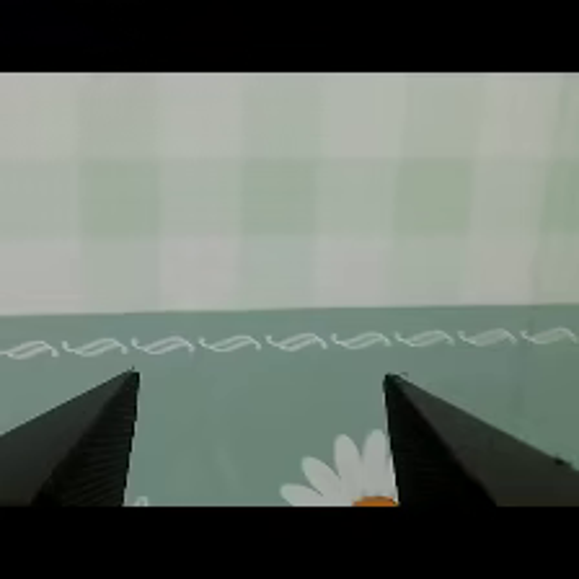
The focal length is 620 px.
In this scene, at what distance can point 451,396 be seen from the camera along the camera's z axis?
0.34 metres

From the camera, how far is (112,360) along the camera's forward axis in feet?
1.05

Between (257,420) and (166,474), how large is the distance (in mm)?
57

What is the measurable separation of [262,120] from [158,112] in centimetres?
4.9

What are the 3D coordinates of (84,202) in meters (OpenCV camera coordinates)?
(-0.090, -0.047, 0.299)

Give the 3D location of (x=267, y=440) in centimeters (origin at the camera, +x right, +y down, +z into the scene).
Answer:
(-0.1, 7.7, 33.6)

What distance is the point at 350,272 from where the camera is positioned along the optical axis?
0.32 metres

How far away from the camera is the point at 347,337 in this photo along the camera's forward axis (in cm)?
32.7

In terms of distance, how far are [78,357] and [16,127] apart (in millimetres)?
115

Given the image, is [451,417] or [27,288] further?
[27,288]

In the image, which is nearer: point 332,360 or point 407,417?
point 407,417

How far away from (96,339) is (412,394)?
9.28 inches

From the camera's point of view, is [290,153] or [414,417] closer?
[414,417]

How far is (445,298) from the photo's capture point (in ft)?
1.07

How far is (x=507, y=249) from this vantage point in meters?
0.32

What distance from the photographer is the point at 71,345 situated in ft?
1.03

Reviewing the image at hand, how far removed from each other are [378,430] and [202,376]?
0.10 meters

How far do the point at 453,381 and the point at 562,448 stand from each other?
0.259ft

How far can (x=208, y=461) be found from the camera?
33.5cm

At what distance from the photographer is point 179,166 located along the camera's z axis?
299 mm

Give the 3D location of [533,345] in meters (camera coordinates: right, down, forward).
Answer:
(0.143, 0.025, 0.337)
